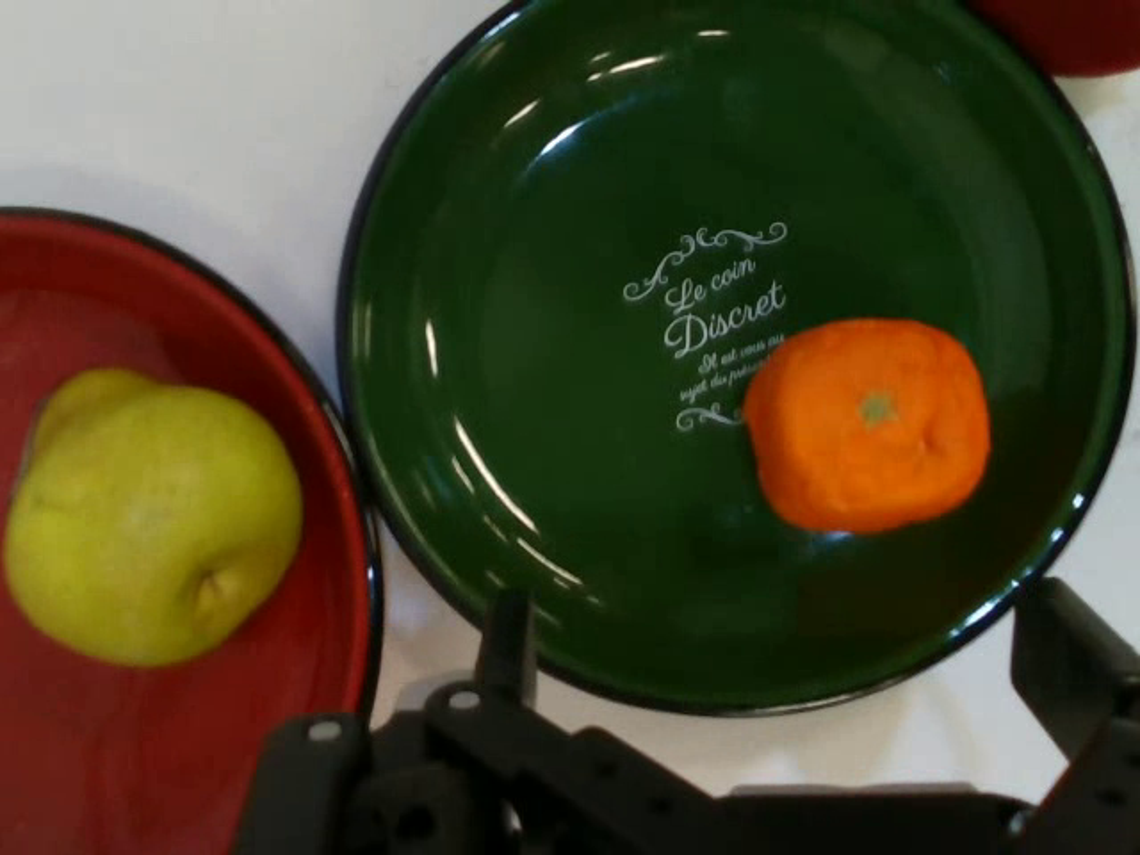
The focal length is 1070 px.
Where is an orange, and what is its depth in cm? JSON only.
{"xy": [868, 424], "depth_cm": 28.3}
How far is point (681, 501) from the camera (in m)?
0.334
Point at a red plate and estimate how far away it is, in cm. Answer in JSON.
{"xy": [107, 784], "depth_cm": 34.1}
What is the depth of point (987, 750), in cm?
31.9
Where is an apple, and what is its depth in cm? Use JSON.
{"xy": [150, 513], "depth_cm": 28.3}
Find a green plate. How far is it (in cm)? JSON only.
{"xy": [535, 357], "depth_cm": 34.3}
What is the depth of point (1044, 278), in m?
0.318
